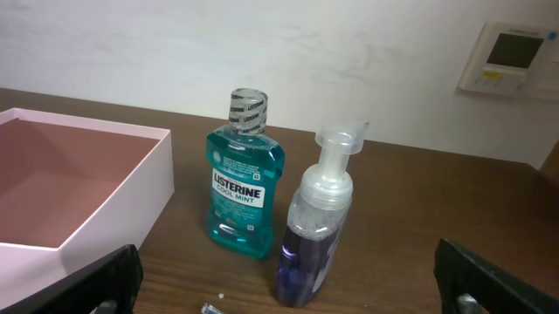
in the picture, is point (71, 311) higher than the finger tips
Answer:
No.
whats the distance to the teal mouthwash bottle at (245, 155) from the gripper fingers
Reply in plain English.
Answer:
The gap from the gripper tips to the teal mouthwash bottle at (245, 155) is around 16 centimeters.
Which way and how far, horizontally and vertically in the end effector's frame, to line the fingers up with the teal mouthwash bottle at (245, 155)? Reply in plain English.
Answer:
To line the gripper up with the teal mouthwash bottle at (245, 155) in its own frame, it should move 3 centimeters left and 3 centimeters down.
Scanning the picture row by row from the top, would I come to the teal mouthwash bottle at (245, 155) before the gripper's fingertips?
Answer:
Yes.
